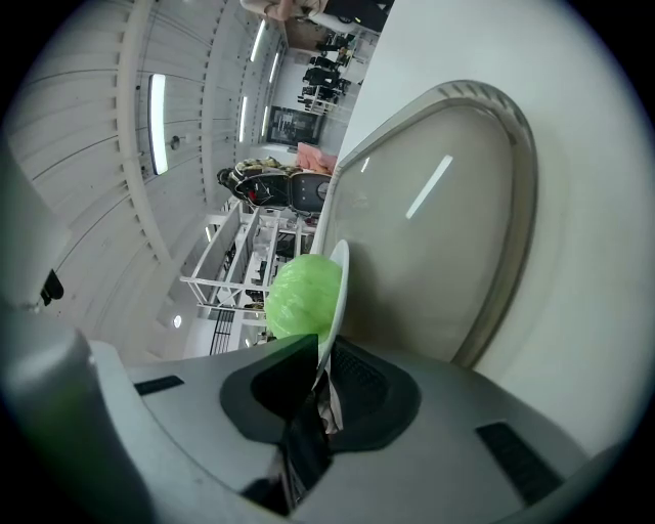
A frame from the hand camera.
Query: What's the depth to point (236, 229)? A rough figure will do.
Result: ~282 centimetres
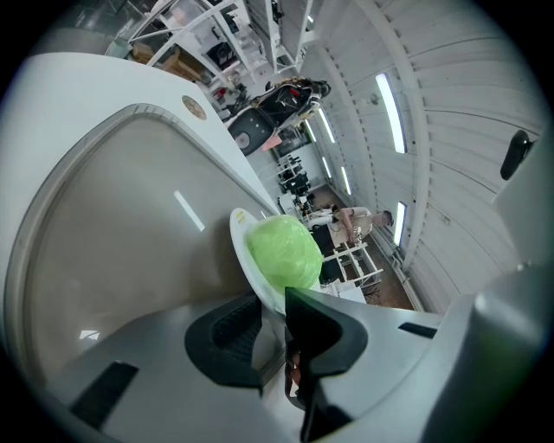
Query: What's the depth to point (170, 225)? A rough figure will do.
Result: ~9 centimetres
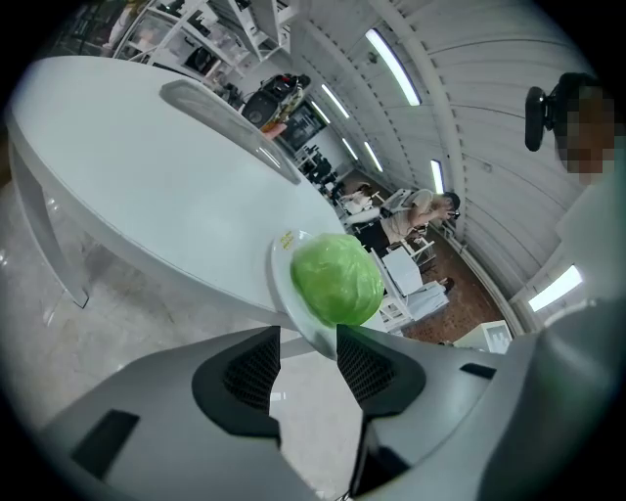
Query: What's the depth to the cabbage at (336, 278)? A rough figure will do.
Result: ~11 centimetres
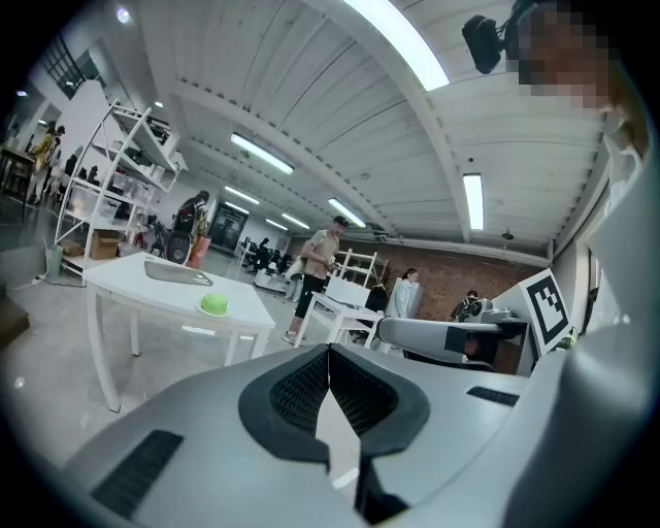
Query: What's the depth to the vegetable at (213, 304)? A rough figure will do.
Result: ~50 centimetres
